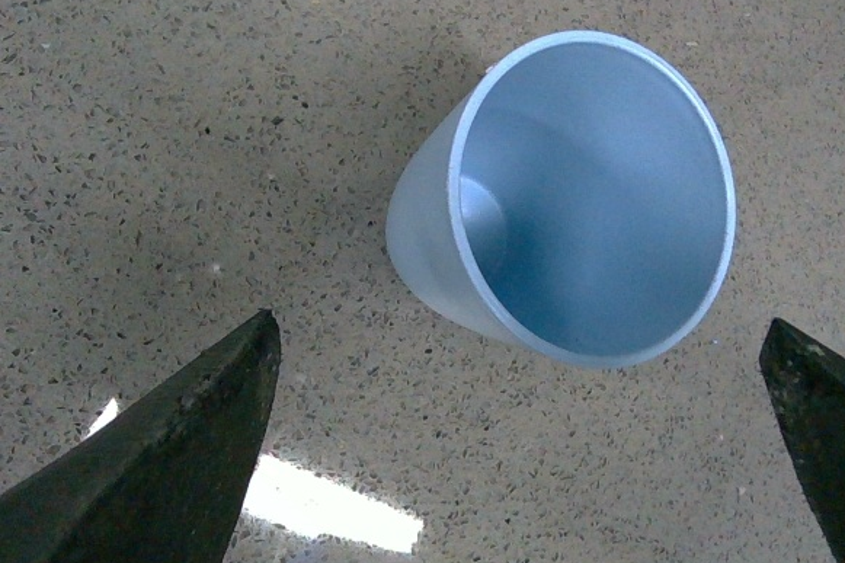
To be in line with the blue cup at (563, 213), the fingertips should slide 2.6 cm right.
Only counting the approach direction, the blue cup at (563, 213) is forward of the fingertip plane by 10.3 cm.
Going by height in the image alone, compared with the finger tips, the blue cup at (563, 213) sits higher.
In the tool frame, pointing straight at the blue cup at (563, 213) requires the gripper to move down.
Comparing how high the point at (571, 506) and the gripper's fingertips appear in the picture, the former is lower.
